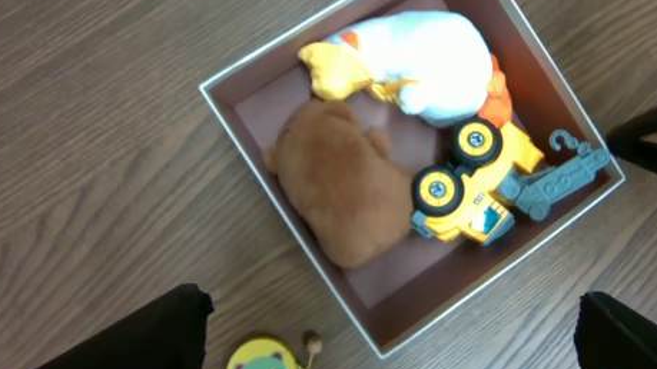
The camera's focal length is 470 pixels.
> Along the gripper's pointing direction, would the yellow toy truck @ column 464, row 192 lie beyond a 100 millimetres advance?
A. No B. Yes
B.
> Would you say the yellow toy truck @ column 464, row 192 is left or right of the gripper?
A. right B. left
A.
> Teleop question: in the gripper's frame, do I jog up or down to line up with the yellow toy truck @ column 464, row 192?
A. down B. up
A.
